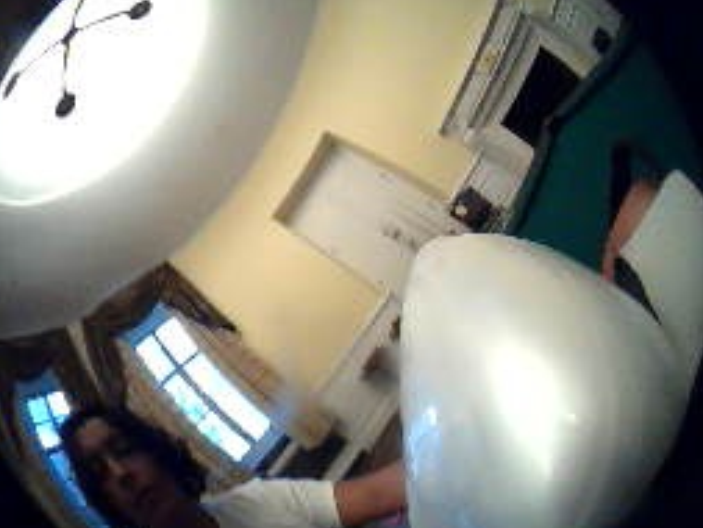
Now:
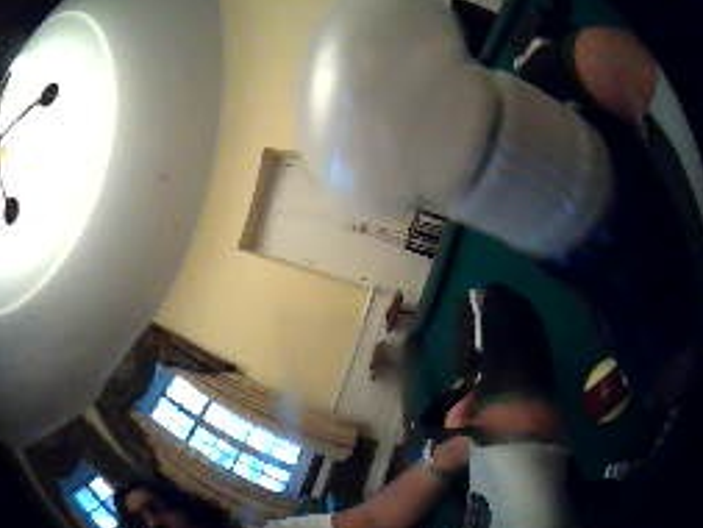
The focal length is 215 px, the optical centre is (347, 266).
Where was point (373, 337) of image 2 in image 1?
[375, 340]
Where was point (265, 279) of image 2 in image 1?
[289, 254]
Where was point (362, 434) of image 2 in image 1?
[335, 429]
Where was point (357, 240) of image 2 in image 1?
[385, 245]
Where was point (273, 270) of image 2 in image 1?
[298, 249]
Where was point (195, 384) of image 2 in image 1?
[190, 332]
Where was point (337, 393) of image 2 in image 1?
[324, 382]
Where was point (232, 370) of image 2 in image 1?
[230, 330]
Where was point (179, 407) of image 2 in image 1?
[164, 349]
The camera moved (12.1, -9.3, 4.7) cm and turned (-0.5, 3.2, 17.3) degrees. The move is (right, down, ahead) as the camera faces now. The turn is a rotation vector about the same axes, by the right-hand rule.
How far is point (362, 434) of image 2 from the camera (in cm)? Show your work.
Same point in image 1: (335, 429)
Lens distortion: too large to triangulate
Estimated depth ~ 200.0 cm
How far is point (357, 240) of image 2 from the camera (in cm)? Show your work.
Same point in image 1: (385, 245)
Lens distortion: small
Corrected for the turn = (385, 245) rotated by (0.5, -3.2, -17.3) degrees = (365, 235)
Disparity in x = 365 - 357 = 8 px, too small to triangulate
Estimated depth ~ 262.1 cm
